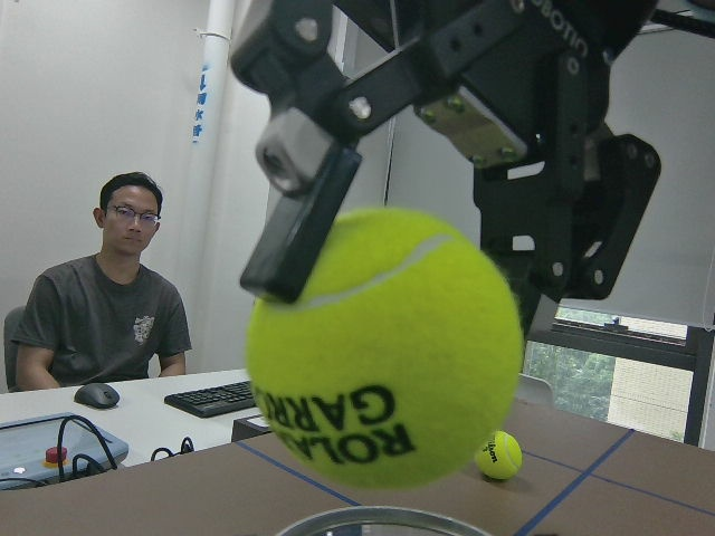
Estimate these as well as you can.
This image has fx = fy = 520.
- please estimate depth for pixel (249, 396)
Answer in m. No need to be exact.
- Roughly 1.29 meters.
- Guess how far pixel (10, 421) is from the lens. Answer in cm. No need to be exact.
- Around 91 centimeters.
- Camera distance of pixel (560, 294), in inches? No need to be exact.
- Close to 6 inches.
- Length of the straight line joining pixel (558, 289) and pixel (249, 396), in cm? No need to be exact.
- Estimated: 122 centimeters.
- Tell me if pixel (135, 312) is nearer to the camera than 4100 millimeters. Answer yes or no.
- Yes
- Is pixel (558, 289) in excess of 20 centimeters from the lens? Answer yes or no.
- No
